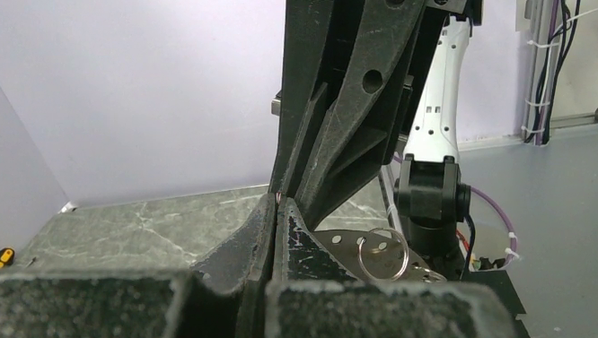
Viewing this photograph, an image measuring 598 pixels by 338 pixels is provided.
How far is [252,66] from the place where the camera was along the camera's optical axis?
0.716 meters

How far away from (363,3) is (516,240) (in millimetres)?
497

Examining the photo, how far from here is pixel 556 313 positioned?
437 mm

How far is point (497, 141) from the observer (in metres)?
0.753

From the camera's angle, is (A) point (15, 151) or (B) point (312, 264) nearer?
(B) point (312, 264)

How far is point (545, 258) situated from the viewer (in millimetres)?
501

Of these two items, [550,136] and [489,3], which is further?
[550,136]

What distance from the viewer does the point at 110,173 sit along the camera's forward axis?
0.853 metres

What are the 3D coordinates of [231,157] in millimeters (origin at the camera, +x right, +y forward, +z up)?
(-143, 820, 25)

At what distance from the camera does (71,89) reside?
752 millimetres

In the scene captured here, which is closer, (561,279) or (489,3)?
(561,279)

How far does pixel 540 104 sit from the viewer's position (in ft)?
2.263

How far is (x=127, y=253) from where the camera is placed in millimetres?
680

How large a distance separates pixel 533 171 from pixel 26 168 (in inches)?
38.28

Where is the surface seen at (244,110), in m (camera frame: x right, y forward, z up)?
(-0.107, 0.763, 0.115)

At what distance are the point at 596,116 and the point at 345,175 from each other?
81.0 cm

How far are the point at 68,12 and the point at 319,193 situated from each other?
72.3 cm

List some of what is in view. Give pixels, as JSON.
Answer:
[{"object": "small split ring", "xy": [382, 253]}]
